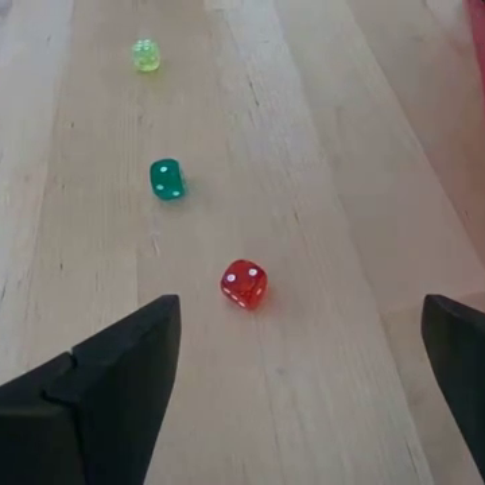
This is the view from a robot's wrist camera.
Counting everything to the gripper's right as seen by the camera, is the green die at pixel 167,177 one of the things counted?
No.

After rotating the frame by 180°, which direction from the green die at pixel 167,177, right or left, would you look to find the dice at pixel 245,278?
Left.

